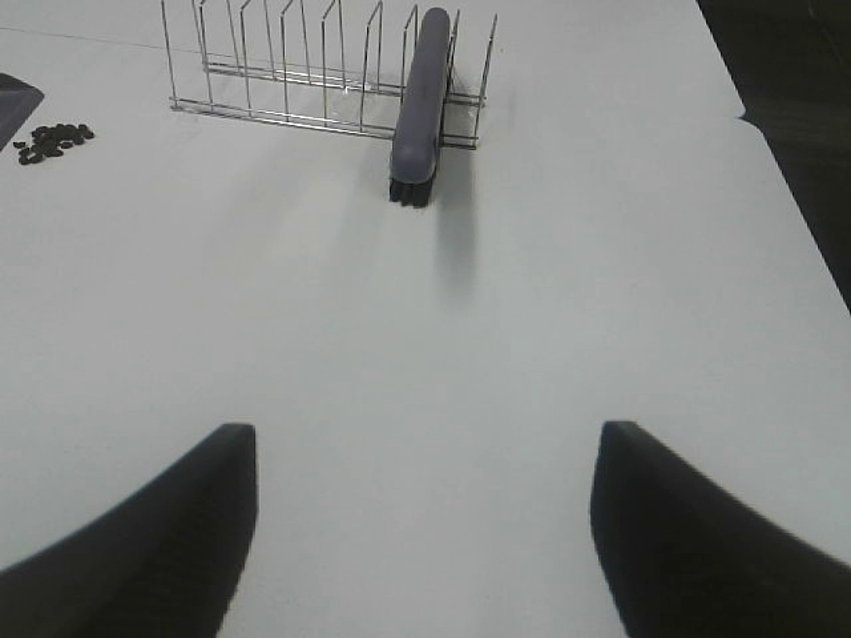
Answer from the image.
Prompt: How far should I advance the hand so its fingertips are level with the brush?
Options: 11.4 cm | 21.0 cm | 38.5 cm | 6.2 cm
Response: 38.5 cm

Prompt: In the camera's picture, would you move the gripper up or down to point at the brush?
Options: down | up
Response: up

